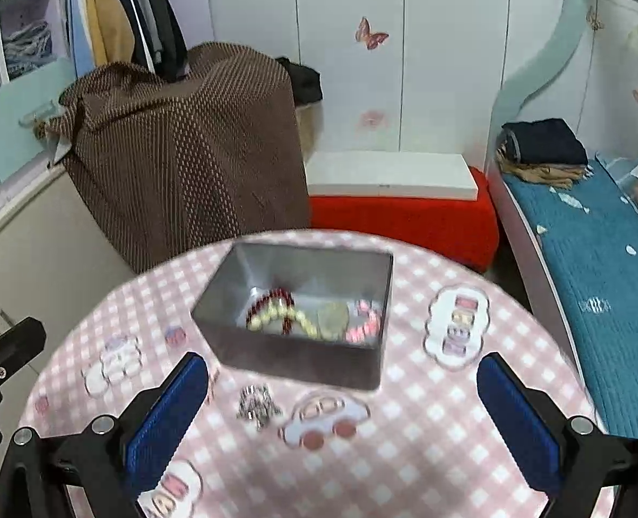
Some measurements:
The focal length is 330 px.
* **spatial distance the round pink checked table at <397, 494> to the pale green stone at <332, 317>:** 16.5 cm
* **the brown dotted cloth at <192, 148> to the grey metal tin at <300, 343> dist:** 54.5 cm
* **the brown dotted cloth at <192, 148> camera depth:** 61.7 cm
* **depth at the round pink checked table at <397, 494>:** 18.1 cm
